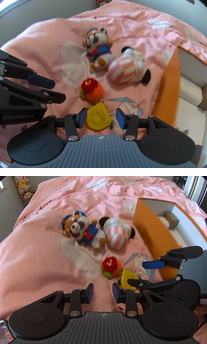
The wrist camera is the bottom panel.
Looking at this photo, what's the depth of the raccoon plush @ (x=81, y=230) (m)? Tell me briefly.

0.221 m from the camera.

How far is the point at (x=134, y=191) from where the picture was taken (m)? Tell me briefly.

About 0.456 m.

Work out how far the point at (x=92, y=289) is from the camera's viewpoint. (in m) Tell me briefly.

Approximately 0.130 m.

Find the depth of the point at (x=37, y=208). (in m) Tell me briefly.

0.352 m from the camera.

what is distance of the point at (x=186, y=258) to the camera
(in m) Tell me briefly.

Its depth is about 0.115 m.

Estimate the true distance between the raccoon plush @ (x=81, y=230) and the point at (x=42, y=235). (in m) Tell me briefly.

Somewhere around 0.095 m.

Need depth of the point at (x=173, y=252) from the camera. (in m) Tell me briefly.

That's 0.152 m.

